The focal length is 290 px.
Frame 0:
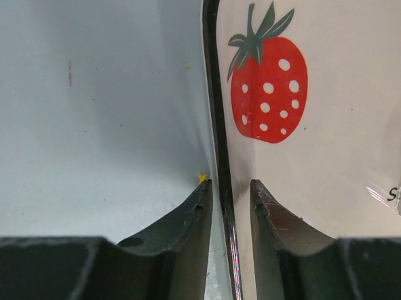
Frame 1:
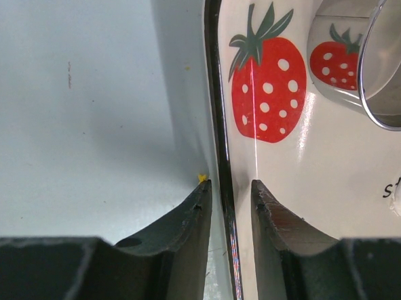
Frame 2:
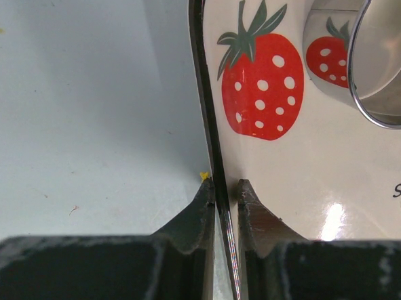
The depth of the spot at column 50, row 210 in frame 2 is 5.6 inches.
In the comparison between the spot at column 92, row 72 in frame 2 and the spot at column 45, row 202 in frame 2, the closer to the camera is the spot at column 92, row 72 in frame 2.
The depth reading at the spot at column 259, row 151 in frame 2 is 5.8 inches.
